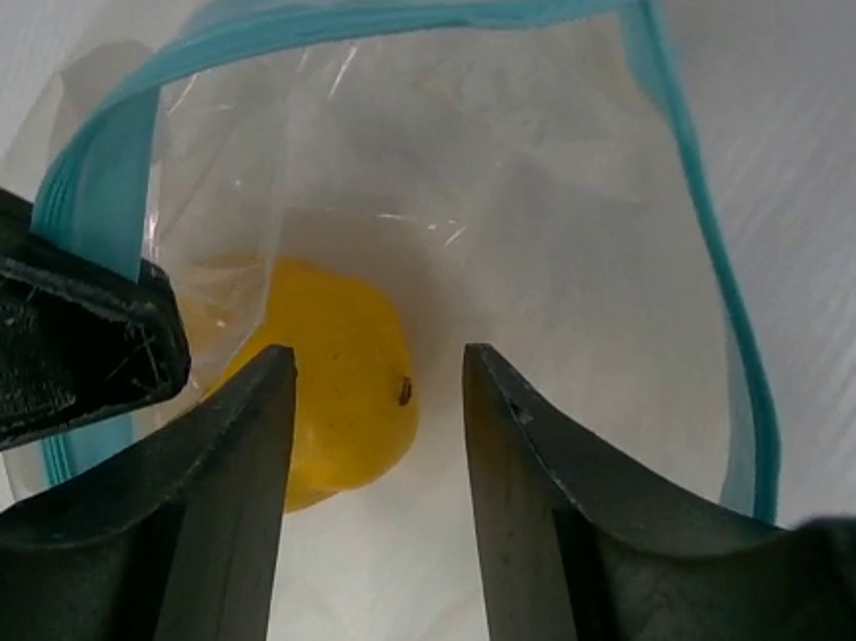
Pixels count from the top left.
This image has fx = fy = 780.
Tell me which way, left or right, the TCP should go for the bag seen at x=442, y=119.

right

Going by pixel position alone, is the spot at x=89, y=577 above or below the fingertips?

below

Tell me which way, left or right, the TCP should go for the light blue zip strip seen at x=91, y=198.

left

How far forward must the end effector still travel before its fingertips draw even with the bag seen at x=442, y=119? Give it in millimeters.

79 mm

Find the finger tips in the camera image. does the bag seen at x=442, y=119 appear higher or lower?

higher

